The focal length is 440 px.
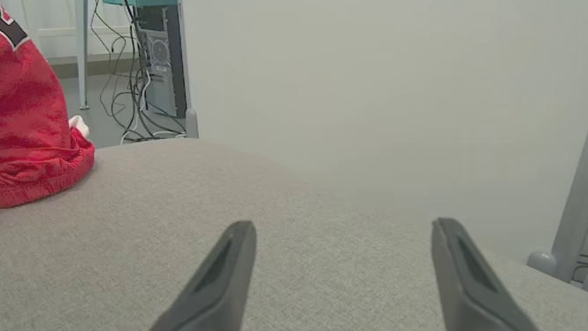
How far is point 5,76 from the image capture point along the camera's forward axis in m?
0.396

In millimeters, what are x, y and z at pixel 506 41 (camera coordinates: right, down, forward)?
(278, -163, 552)

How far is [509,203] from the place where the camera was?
60.1 centimetres

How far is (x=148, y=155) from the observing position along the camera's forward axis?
548 millimetres

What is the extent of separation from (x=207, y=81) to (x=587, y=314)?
98.1cm

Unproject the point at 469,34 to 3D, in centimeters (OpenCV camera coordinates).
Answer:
(24.2, -18.0, 58.5)

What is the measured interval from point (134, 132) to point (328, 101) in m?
1.114

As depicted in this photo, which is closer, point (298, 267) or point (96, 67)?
point (298, 267)

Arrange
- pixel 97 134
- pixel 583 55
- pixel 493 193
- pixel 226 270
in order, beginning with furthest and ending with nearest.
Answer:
pixel 97 134, pixel 493 193, pixel 583 55, pixel 226 270

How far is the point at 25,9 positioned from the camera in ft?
6.810

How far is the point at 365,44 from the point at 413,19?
0.332 feet

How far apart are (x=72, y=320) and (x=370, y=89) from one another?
1.906 feet

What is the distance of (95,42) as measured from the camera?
2.238m

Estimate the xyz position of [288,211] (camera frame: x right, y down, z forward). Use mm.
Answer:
(-6, 44, 419)

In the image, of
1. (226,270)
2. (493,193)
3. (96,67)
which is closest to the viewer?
(226,270)

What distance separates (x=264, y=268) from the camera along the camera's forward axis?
321 mm

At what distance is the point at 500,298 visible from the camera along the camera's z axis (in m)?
0.075

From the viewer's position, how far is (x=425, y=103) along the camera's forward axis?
0.667 metres

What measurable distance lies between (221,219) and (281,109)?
22.31 inches

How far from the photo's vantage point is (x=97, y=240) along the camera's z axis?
13.78 inches

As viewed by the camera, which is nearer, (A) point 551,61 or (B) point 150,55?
(A) point 551,61

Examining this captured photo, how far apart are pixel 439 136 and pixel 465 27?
0.543ft

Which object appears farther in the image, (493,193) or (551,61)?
(493,193)
